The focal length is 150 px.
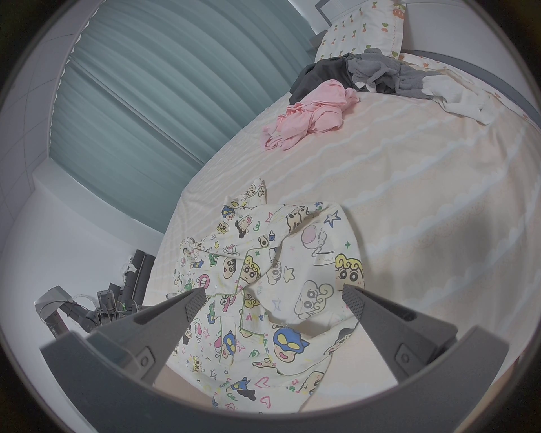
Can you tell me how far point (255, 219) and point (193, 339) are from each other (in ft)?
1.066

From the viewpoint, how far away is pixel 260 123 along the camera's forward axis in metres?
0.772

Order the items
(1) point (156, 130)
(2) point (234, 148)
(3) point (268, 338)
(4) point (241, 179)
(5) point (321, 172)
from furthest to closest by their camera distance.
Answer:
(1) point (156, 130), (2) point (234, 148), (4) point (241, 179), (5) point (321, 172), (3) point (268, 338)

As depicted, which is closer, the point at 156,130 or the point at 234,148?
the point at 234,148

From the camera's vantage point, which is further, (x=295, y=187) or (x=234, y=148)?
(x=234, y=148)

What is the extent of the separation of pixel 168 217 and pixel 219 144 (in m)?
1.443

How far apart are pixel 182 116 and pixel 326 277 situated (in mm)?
1641

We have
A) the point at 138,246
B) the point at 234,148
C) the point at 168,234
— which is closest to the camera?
the point at 234,148

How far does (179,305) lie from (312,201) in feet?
0.773

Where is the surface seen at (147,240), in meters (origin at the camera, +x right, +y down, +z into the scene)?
(-2.033, 0.394, 1.961)

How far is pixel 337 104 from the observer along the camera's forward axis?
28.0cm

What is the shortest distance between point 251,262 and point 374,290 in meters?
0.189

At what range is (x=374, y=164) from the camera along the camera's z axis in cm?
19.8

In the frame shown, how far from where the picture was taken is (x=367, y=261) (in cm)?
14.8

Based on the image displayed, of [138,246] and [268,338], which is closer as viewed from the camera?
[268,338]

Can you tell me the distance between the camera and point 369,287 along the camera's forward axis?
0.133 m

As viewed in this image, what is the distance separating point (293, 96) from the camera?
387mm

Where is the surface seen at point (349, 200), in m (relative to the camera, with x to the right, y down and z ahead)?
(0.120, -0.024, 0.203)

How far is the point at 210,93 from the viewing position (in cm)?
98.8

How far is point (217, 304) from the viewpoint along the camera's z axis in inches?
9.84

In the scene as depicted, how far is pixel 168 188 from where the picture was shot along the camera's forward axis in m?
1.618

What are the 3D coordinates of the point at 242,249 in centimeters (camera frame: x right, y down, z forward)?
(-5.6, 6.5, 28.6)

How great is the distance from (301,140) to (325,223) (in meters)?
0.293
